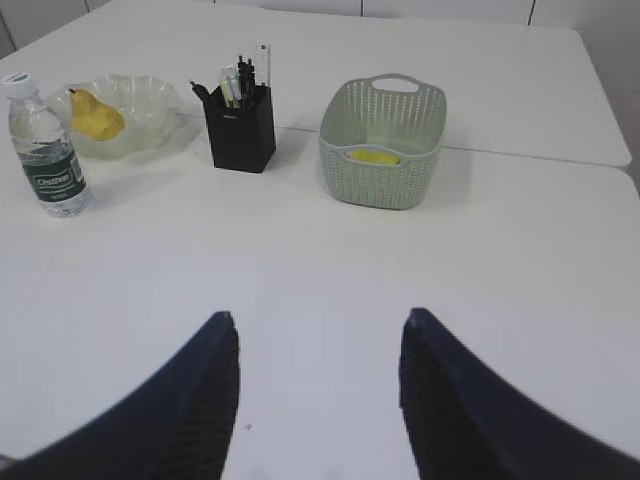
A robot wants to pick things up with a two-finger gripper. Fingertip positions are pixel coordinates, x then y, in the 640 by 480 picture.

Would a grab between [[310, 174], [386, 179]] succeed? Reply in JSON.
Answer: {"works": false, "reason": "slips"}

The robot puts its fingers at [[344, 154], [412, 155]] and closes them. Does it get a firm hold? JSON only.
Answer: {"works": false, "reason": "misses"}

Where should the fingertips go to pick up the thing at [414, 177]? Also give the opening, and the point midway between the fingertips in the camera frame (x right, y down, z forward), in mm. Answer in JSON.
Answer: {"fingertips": [[316, 161], [388, 157]], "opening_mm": 90, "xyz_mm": [38, -76, 604]}

